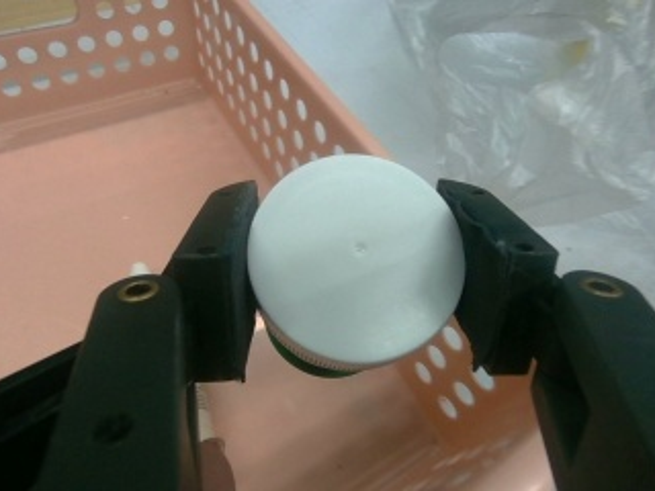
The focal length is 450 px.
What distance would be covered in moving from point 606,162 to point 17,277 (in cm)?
33.5

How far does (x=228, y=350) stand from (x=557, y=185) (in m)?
0.254

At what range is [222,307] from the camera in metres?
0.068

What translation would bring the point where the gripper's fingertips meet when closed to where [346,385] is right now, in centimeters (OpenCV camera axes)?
(0.4, 6.3, 7.9)

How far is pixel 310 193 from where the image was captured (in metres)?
0.079

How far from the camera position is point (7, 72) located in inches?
9.22

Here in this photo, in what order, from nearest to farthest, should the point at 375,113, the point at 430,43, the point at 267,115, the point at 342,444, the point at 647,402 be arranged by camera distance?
the point at 647,402
the point at 342,444
the point at 267,115
the point at 375,113
the point at 430,43

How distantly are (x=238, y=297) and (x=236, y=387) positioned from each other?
124 mm

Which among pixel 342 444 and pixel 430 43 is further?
pixel 430 43

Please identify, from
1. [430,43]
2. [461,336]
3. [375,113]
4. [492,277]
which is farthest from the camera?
[430,43]

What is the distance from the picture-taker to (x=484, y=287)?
0.233ft

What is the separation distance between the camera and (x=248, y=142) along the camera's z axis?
9.84 inches

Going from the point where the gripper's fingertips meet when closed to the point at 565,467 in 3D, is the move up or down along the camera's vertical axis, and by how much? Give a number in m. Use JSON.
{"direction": "down", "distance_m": 0.034}

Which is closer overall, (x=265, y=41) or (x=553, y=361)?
(x=553, y=361)

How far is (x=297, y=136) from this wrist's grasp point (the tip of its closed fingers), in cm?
9.9

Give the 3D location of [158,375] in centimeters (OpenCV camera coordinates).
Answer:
(-2.0, 1.5, 5.2)

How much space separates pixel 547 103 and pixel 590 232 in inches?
4.23

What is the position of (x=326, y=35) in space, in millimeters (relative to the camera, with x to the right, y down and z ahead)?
(-1, -159, 336)

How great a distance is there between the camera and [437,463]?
0.555ft

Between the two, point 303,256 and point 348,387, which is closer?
point 303,256

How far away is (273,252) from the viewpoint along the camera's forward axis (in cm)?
7.6

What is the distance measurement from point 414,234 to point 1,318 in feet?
0.641

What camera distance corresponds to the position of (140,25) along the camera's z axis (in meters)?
0.251

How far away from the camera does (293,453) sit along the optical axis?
17.0 cm

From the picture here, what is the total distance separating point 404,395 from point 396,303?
0.413 ft

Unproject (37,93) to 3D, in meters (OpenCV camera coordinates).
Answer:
(-0.164, -0.086, 0.248)

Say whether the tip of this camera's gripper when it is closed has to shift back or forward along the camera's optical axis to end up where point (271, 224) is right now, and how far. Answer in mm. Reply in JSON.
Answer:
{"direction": "back", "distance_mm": 30}
